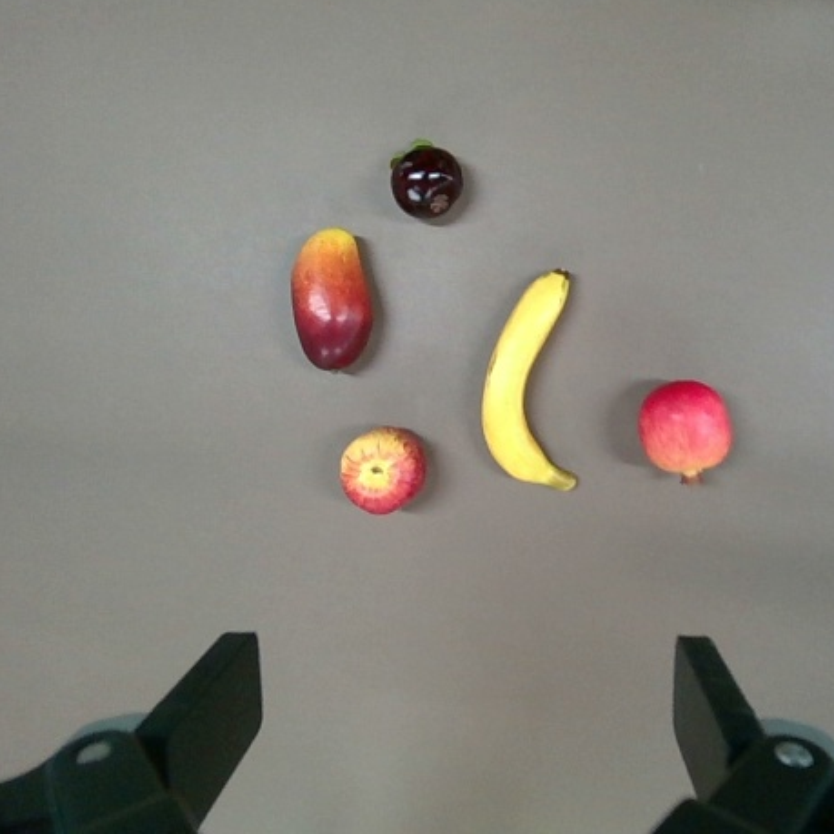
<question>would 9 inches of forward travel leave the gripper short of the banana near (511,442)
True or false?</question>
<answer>True</answer>
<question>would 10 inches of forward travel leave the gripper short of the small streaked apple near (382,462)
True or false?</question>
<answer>True</answer>
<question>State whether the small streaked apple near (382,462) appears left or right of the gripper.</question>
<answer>left</answer>
